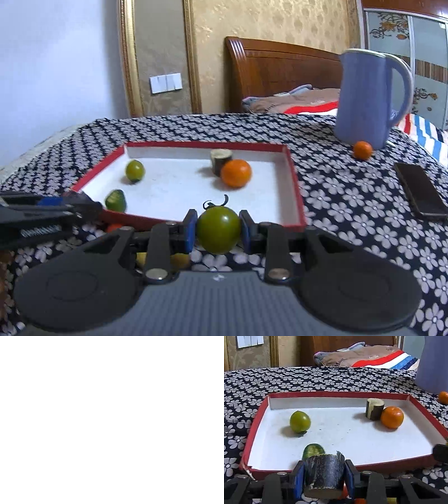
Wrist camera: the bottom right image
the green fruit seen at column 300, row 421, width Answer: About 0.035 m across.
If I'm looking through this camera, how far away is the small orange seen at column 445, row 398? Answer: Estimated at 0.442 m.
